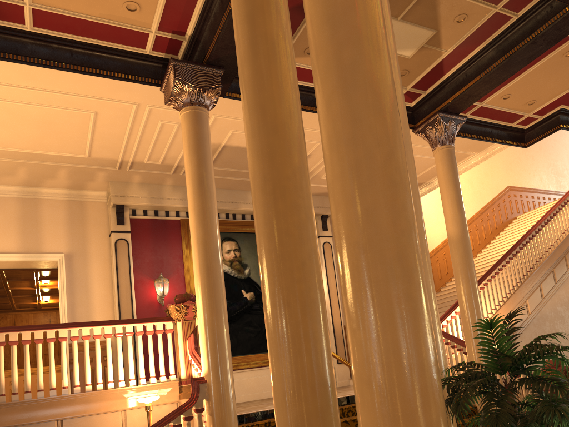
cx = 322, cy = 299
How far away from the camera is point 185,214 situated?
10.8 metres

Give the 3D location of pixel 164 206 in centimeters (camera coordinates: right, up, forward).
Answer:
(-342, 200, 1037)

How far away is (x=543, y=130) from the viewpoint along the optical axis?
9543mm

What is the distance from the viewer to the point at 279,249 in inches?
103

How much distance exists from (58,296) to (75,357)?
756 cm

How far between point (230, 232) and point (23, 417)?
21.2ft

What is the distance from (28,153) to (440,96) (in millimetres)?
7029

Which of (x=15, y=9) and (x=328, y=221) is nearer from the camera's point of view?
(x=15, y=9)

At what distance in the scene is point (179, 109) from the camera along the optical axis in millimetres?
6097

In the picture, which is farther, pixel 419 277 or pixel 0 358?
pixel 0 358

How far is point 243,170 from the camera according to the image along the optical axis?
10.1 m

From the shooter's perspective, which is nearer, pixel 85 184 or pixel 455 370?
pixel 455 370

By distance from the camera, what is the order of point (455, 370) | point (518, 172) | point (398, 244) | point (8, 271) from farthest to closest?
point (518, 172) → point (8, 271) → point (455, 370) → point (398, 244)

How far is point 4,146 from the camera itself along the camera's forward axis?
798 centimetres

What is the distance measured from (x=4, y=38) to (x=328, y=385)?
5.77m

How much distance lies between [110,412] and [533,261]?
29.6 ft

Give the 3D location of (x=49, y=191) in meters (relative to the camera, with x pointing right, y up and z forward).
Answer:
(-5.54, 2.18, 9.75)

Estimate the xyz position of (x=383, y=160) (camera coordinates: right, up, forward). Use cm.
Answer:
(23, 55, 192)

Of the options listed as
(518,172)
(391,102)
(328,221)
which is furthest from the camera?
(518,172)

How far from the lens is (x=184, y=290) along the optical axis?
10.5 meters

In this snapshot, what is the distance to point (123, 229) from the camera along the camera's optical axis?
10.0 m

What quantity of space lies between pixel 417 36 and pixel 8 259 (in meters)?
8.15

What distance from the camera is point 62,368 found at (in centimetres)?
596
